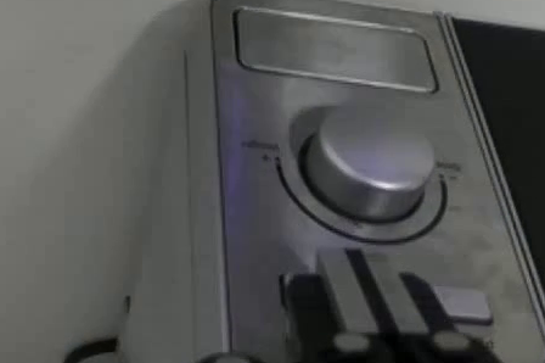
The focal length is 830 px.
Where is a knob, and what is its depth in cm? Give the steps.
Position in the image: (371, 152)
Edges: (311, 138), (423, 189)
Span in the image = √((423 − 311)² + (189 − 138)²) = 123 px
True span ≈ 2.9 cm
Distance from the camera = focal length × true span / span in the image = 830 × 2.9 / 123 = 19.6 cm
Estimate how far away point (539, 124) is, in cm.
24.1
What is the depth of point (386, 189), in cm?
19.8
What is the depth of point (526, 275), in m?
0.201
